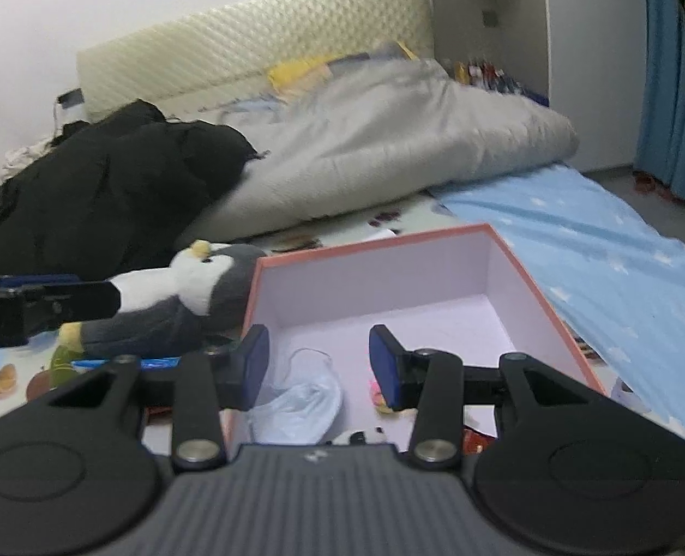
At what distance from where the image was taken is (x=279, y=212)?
71.1cm

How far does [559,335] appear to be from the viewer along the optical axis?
0.341 metres

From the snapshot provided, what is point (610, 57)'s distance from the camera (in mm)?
1455

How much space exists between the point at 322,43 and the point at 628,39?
159.8cm

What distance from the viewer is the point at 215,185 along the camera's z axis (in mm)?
653

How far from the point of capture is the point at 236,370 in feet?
0.316

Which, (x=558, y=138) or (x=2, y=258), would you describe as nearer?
(x=2, y=258)

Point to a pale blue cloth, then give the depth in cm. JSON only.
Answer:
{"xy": [306, 399], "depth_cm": 41.1}

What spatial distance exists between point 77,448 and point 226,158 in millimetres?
675

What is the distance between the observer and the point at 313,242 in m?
0.741

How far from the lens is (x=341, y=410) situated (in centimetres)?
44.7

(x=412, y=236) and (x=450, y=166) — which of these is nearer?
(x=412, y=236)

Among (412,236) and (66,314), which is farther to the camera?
(412,236)

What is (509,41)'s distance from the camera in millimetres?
1694

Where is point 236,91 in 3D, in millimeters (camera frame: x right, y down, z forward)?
(-504, -889, 1744)

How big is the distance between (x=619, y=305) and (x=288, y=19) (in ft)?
5.898

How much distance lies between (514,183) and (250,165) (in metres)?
0.570

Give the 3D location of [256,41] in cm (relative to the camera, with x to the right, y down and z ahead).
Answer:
(-39.7, -111.0, 164.7)
